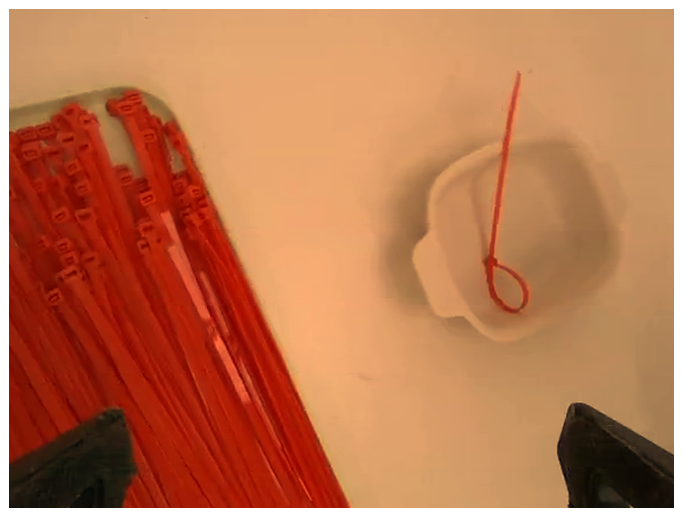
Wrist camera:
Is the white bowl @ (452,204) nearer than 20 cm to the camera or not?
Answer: no
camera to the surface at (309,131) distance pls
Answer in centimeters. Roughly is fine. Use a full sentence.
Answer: Relative to the camera, the surface at (309,131) sits at a depth of 34 cm.
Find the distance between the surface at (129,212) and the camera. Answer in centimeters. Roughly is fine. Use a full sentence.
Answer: The range from the camera to the surface at (129,212) is 27 cm.
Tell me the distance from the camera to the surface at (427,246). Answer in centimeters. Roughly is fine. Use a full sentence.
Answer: From where the picture was taken, the surface at (427,246) is about 32 cm away.
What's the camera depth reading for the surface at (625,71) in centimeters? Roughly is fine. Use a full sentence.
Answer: The estimated depth of the surface at (625,71) from the camera is 50 cm.
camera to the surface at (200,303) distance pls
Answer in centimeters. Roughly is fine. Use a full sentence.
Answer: The camera sees the surface at (200,303) at a depth of 28 cm.
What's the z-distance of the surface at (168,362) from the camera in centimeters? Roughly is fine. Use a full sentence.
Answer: The z-distance from the camera to the surface at (168,362) is 27 cm.
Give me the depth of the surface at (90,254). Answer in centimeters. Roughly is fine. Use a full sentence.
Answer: In camera coordinates, the surface at (90,254) has a depth of 26 cm.
